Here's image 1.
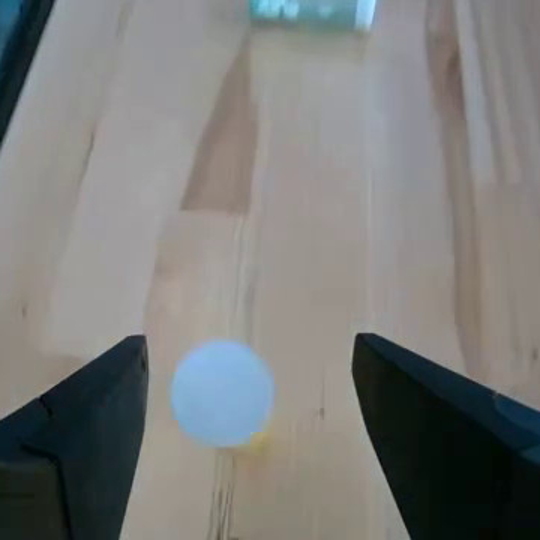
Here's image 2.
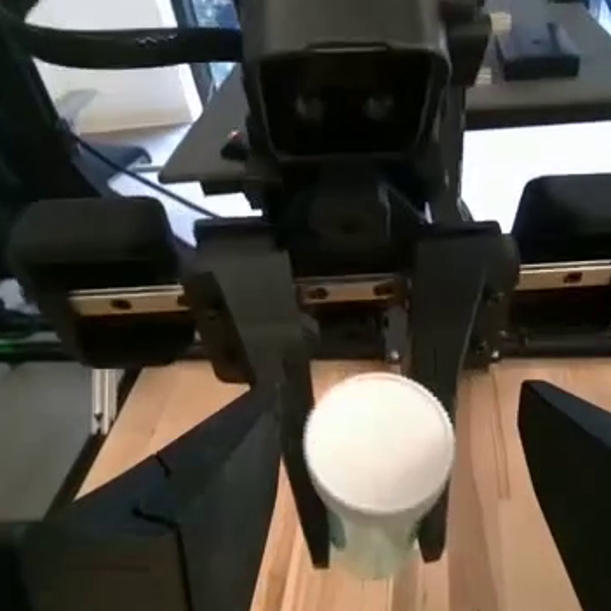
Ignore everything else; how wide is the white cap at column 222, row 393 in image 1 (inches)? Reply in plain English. 1.1 inches, roughly.
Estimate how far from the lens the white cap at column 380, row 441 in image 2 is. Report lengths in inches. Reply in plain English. Approximately 3.7 inches.
